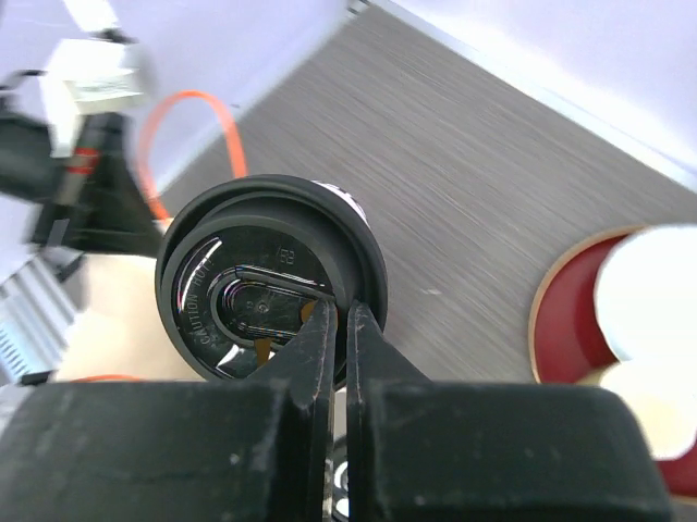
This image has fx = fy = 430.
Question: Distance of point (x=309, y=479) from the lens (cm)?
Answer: 6.1 cm

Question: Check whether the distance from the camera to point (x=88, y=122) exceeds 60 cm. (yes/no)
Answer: no

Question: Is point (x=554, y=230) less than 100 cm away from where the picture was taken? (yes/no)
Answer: yes

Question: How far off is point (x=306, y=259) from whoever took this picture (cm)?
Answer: 14.5 cm

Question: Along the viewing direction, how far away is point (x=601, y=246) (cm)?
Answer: 53.7 cm

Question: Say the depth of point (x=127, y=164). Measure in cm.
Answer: 30.6 cm

